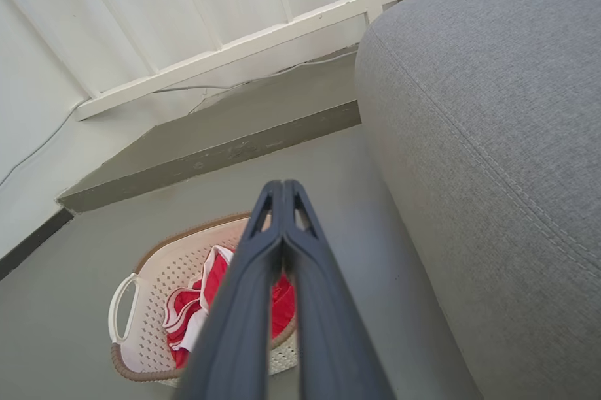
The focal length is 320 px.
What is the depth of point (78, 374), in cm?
58.7
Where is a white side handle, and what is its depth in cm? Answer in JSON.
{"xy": [133, 278], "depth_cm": 51.5}
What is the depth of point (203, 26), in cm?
103.1
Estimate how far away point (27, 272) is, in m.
0.875
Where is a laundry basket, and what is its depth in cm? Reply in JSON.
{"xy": [171, 264], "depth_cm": 56.9}
